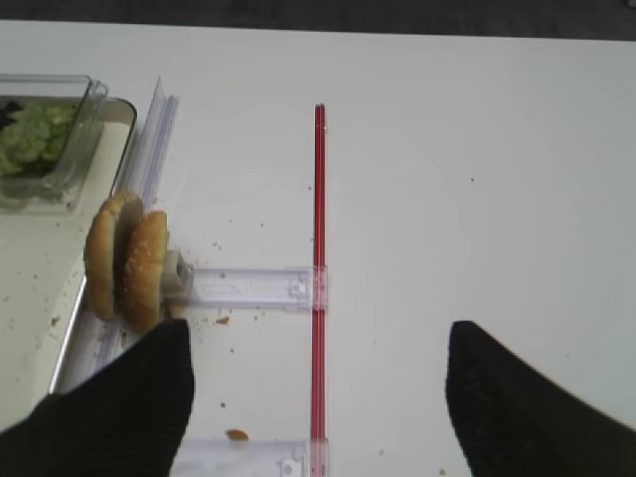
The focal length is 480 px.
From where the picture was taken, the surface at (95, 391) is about 3.3 inches away.
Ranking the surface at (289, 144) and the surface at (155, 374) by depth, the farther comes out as the surface at (289, 144).
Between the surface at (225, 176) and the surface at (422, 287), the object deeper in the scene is the surface at (225, 176).
